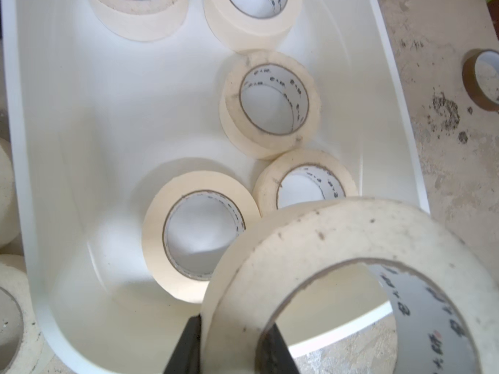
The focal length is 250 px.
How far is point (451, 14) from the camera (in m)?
0.409
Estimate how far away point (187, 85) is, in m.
0.292
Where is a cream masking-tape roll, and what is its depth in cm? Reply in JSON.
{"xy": [202, 207], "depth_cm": 27.2}
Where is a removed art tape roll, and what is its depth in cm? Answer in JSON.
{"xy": [268, 68], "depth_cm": 28.3}
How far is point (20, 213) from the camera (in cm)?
16.0
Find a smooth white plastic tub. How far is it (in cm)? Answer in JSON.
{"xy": [115, 122], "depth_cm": 26.8}
